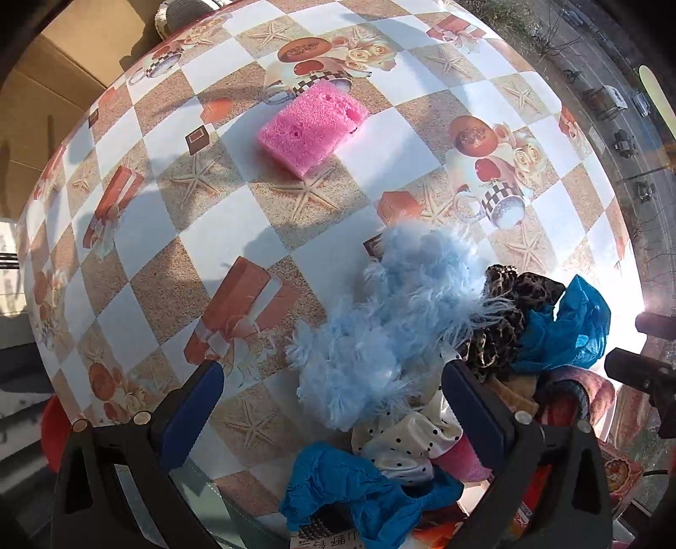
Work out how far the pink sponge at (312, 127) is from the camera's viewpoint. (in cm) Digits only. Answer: 15.0
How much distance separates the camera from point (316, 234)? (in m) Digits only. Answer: 0.171
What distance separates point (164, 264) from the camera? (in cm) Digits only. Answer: 17.3
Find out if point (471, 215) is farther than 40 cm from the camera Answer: no
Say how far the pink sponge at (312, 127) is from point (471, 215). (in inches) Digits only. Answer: 5.1
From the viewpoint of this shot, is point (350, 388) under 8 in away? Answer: yes
